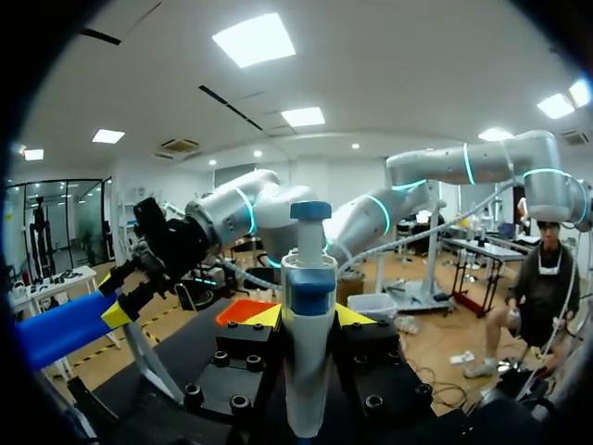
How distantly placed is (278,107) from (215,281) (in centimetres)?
262.5

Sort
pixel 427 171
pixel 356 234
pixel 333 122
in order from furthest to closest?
pixel 333 122, pixel 427 171, pixel 356 234

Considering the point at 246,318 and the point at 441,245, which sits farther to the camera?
the point at 441,245

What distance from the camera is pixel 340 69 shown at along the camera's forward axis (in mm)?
1557

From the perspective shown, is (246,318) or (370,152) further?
(370,152)

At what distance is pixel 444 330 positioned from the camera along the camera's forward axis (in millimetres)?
1374

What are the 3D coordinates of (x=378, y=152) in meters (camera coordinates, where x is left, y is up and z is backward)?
(-1.850, 2.022, -4.506)

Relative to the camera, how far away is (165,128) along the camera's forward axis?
2312 millimetres

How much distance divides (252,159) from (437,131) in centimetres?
461.5

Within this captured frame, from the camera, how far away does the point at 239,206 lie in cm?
29.3

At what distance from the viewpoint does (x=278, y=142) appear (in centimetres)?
380.0

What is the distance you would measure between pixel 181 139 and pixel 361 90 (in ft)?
10.825

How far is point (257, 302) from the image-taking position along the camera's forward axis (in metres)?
0.579

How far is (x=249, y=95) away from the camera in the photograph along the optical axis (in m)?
2.021

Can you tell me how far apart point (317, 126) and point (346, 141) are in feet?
2.758

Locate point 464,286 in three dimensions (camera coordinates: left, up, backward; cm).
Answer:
(-242.3, -83.1, -219.9)

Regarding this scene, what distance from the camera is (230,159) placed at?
4868 mm

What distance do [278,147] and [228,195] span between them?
434.2 centimetres

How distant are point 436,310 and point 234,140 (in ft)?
14.797

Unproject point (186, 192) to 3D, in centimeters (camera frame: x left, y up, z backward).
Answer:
(348.8, 114.8, -491.5)

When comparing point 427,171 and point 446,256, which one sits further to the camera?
point 446,256

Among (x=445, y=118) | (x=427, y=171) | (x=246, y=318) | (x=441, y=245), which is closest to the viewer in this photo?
(x=427, y=171)

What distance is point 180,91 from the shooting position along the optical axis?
1511 millimetres
